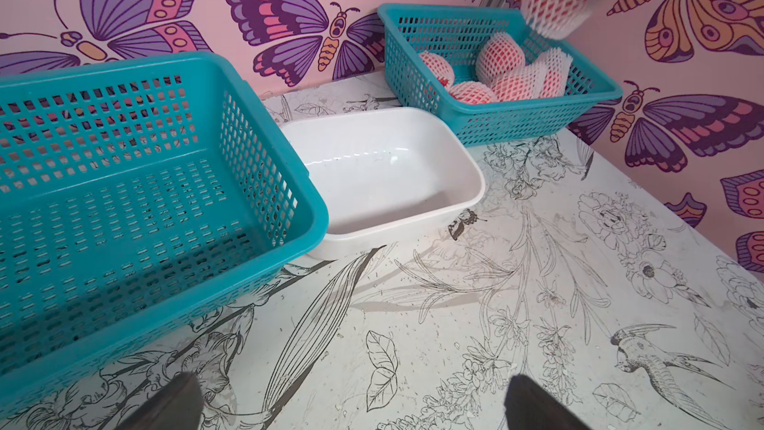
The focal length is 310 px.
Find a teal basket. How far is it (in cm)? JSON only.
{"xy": [448, 31], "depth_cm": 58.1}
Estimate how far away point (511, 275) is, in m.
0.387
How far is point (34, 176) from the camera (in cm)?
31.1
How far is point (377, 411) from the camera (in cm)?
27.7
